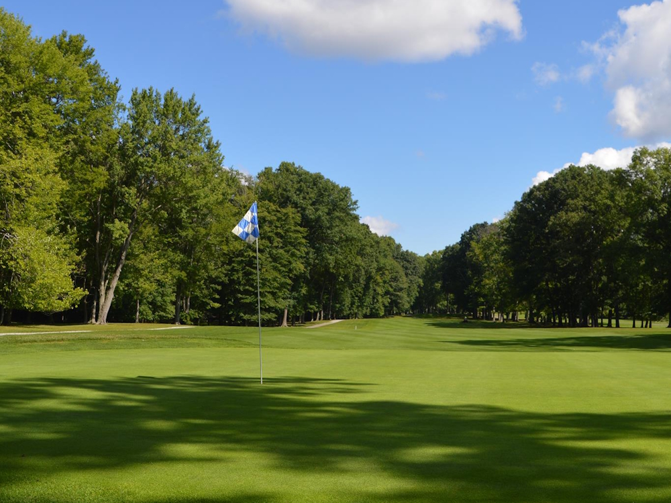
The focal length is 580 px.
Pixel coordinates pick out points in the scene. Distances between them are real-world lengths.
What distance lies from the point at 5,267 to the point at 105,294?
36.8ft

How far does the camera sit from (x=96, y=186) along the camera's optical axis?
1753 inches

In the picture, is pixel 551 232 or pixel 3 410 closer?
pixel 3 410

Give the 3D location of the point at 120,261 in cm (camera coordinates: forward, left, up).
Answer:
(4781, 1691, -83)

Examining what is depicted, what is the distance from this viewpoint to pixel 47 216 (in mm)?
40744

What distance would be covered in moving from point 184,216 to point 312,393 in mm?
40282

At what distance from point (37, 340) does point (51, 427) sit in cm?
2414

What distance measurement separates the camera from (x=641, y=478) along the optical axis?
517cm

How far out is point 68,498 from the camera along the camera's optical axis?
5.01 metres

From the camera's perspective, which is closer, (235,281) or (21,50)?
(21,50)

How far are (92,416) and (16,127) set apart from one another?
114 feet

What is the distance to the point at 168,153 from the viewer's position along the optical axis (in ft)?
156

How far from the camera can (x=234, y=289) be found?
218ft

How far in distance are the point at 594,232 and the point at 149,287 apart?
48360 millimetres

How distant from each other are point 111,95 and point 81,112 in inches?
200

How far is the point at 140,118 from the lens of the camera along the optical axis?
4687cm

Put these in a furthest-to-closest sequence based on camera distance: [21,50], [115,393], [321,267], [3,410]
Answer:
[321,267] > [21,50] > [115,393] > [3,410]

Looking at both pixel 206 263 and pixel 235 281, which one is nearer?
pixel 206 263

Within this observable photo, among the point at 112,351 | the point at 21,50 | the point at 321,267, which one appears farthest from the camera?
the point at 321,267

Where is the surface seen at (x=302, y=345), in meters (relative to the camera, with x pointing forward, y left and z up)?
(30.89, 1.69, -4.96)

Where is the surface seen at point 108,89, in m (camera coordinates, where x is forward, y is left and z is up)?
(48.10, 17.94, 12.93)

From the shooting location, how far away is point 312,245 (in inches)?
2850

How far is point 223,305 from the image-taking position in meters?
68.8
